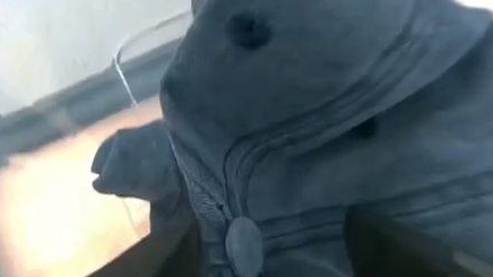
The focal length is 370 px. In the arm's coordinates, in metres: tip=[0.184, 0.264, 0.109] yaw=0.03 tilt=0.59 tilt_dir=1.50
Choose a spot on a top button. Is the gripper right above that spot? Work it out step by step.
Top button: at (245, 244)
Going straight down, the gripper lands at: (268, 219)
Offset right in the picture ~ -0.006 m
Offset up in the picture ~ -0.008 m
Picture right, in the arm's axes = (cos(yaw), sin(yaw)) = (cos(0.03), sin(0.03)) = (1.000, 0.030)
Picture up, in the arm's axes = (-sin(yaw), cos(yaw)) = (-0.030, 1.000)
Move = offset right * picture right + offset up * picture up = -0.006 * (1.000, 0.030) + (-0.008) * (-0.030, 1.000) = (-0.006, -0.008) m
Target = tip + move = (0.184, 0.264) + (-0.006, -0.008) = (0.178, 0.256) m
Length of the move = sqrt((-0.006)**2 + (-0.008)**2) = 0.010 m
Lined up (within 0.02 m)? 0.010 < 0.02, so yes
